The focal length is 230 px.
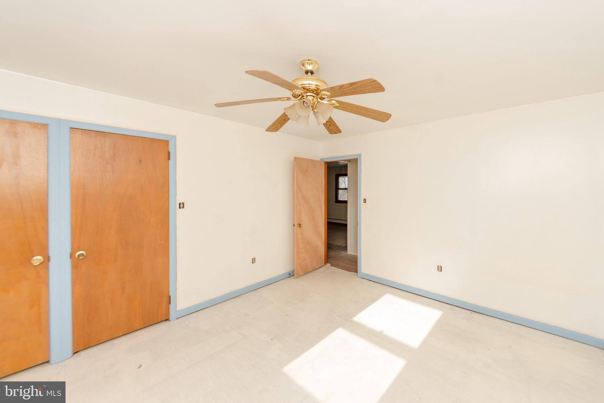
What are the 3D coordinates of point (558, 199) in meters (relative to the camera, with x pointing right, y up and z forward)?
(2.69, 0.02, 2.44)

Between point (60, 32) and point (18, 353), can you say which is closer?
point (60, 32)

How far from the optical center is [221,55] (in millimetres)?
1612

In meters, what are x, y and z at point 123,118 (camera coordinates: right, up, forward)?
(-1.80, 0.84, 2.34)

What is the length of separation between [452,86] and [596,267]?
2280mm

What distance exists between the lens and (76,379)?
1.86 meters

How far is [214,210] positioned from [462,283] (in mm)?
3357

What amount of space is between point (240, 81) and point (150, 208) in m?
1.66

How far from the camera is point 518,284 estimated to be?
2.65 m

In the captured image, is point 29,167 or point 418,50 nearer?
point 418,50

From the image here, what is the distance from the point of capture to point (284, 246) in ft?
13.1

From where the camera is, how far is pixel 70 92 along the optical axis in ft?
6.82

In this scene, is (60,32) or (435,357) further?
(435,357)

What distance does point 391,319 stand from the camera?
2.74m

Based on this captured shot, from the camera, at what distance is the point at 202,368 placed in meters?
1.98

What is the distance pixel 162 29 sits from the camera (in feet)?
4.44

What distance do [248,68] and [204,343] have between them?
2.54 metres

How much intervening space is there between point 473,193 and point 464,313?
1492 mm

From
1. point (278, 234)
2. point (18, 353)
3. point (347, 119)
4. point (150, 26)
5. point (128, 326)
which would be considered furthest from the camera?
point (278, 234)

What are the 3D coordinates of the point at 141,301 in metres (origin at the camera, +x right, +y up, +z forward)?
(-1.72, -1.07, 2.49)

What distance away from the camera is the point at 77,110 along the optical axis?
211 centimetres

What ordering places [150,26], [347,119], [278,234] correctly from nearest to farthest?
[150,26] < [347,119] < [278,234]

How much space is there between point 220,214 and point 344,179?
652 cm
